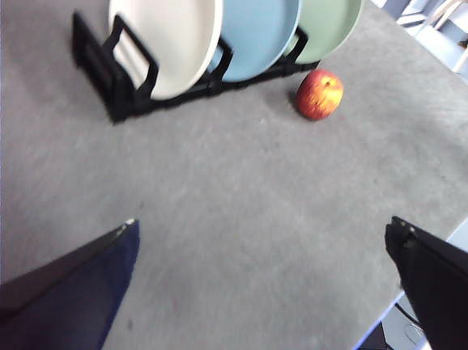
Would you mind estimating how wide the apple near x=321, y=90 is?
I'd put it at 67 mm.
